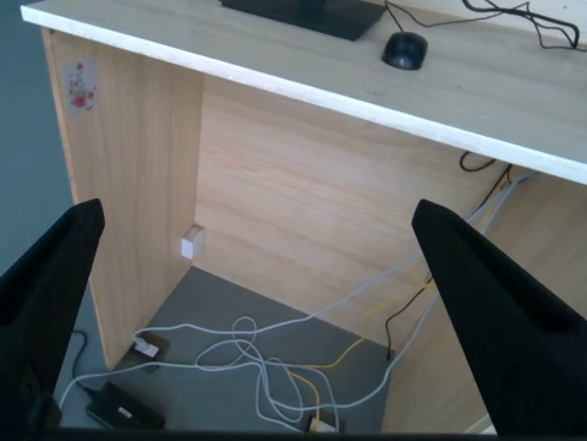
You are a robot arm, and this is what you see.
[request] What distance is the black computer mouse at pixel (407, 44) from the camera at? Use cm. Tell me briefly.
[reply] Looks like 47.3 centimeters.
[request] The black computer mouse at pixel (407, 44) — how wide is it in reality? Use cm. Tell me briefly.
[reply] About 4.7 centimeters.
